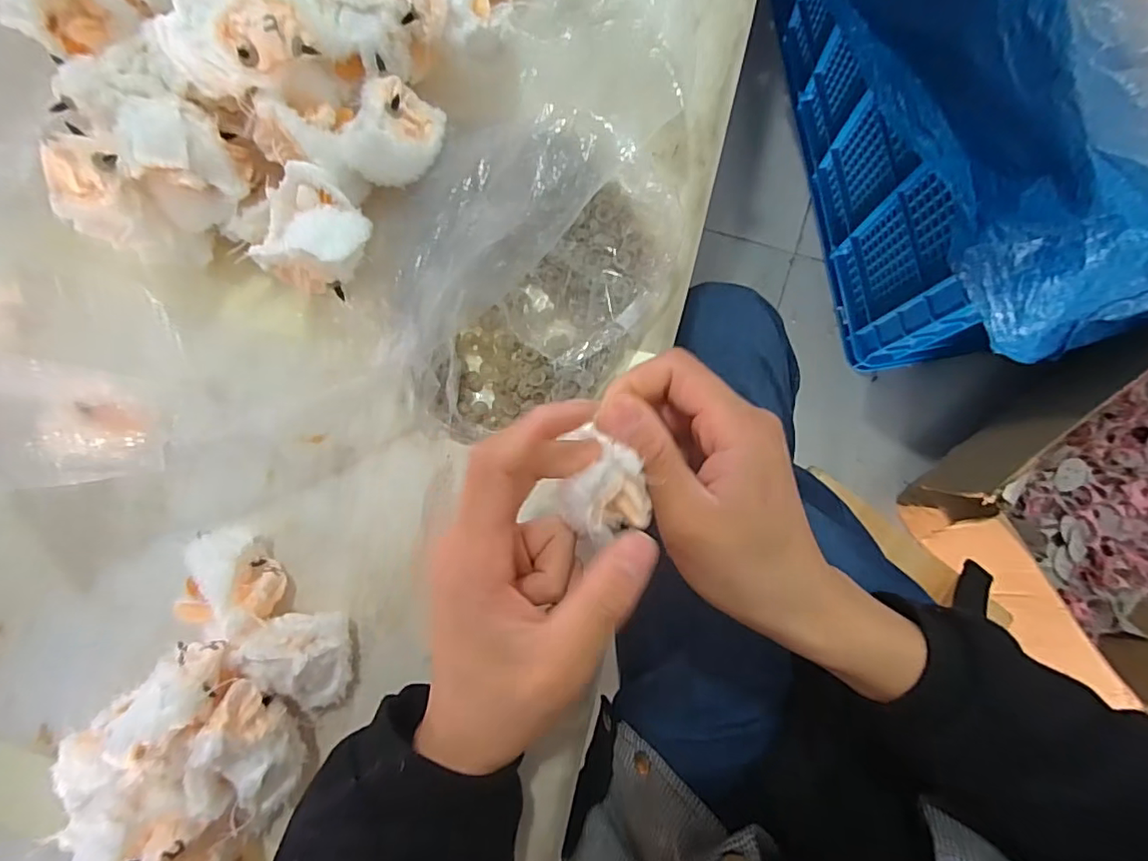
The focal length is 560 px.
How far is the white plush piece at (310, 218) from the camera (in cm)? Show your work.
Opposite edges: (324, 170), (282, 279)
Actual size: about 5.9 cm
Size in pixels = sqrt((324 - 282)^2 + (279 - 170)^2) = 117 px
Distance from the camera = focal length * actual size / size in pixels = 560 * 5.9 / 117 = 28.2 cm
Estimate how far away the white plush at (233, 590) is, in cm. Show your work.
Opposite edges: (174, 604), (290, 604)
Actual size: about 6.1 cm
Size in pixels = 290 - 174 = 116 px
Distance from the camera = focal length * actual size / size in pixels = 560 * 6.1 / 116 = 29.4 cm
